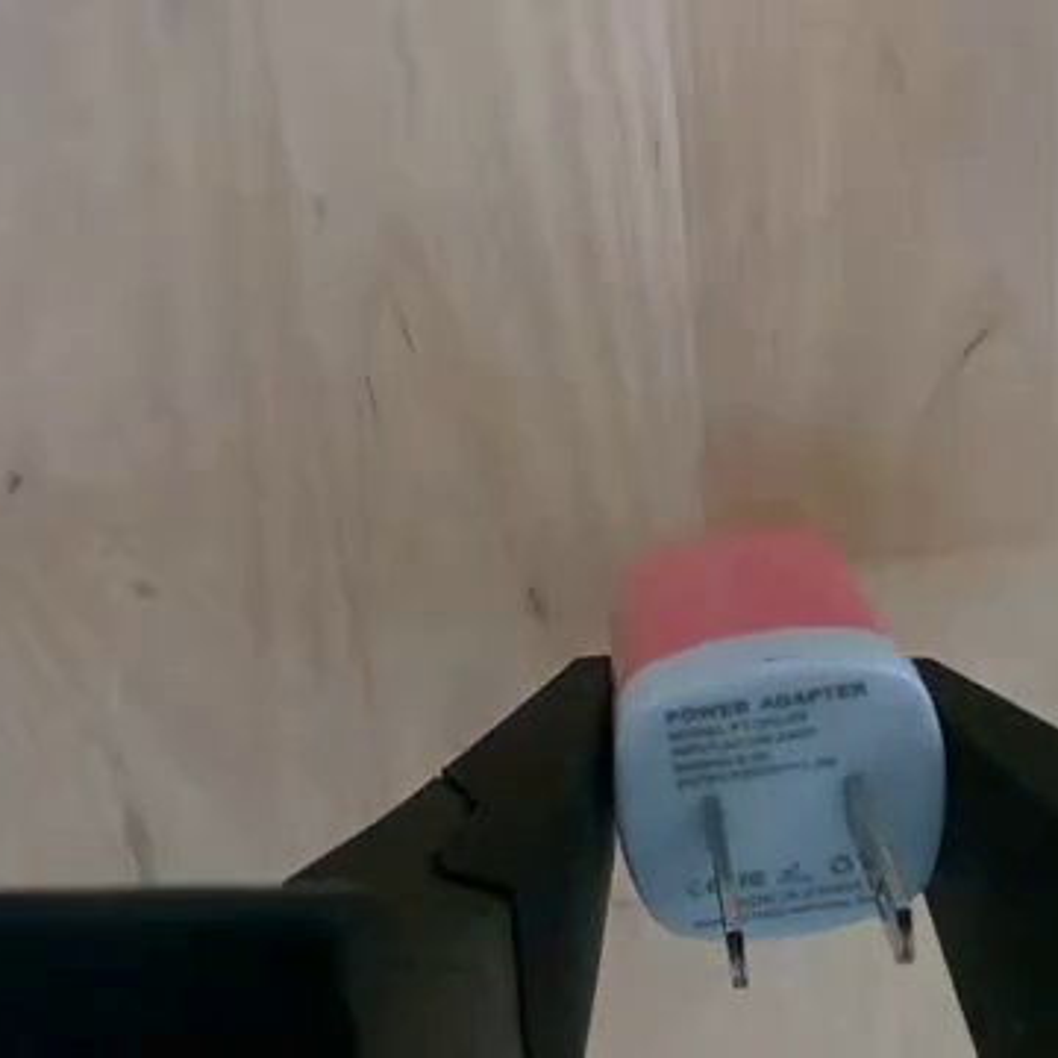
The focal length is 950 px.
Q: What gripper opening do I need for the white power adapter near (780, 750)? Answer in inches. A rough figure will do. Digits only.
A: 1
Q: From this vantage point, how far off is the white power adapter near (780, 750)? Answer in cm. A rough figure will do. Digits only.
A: 9
